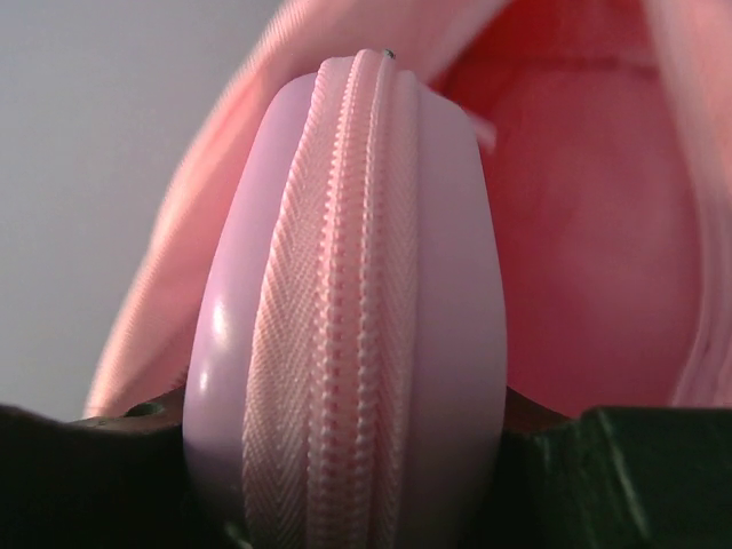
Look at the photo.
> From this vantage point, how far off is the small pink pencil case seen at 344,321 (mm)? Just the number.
60
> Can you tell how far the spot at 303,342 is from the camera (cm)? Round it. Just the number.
6
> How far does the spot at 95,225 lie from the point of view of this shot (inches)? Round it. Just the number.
19
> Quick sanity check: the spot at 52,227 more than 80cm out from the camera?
nope
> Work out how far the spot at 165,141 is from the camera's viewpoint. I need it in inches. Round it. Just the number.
20
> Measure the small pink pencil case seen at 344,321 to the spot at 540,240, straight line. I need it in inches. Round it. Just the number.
6
